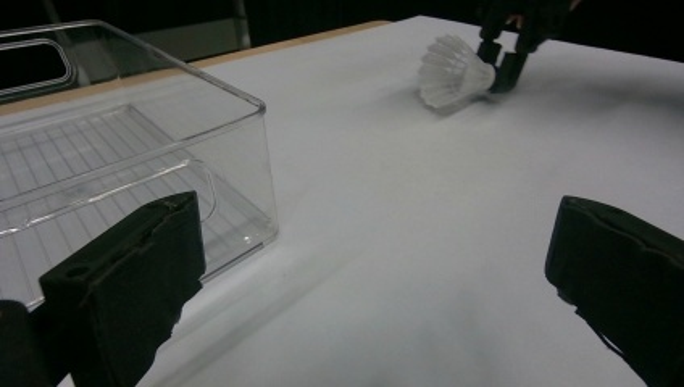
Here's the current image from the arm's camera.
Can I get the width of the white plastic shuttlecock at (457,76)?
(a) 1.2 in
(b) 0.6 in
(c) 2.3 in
c
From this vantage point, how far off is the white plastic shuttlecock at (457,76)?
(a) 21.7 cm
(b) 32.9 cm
b
